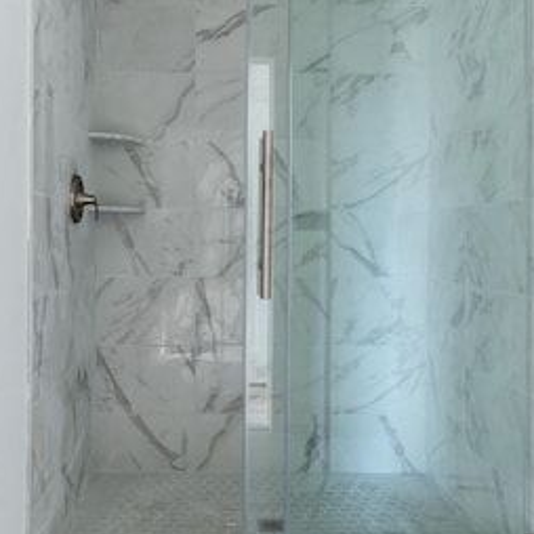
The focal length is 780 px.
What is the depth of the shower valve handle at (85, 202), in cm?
250.4
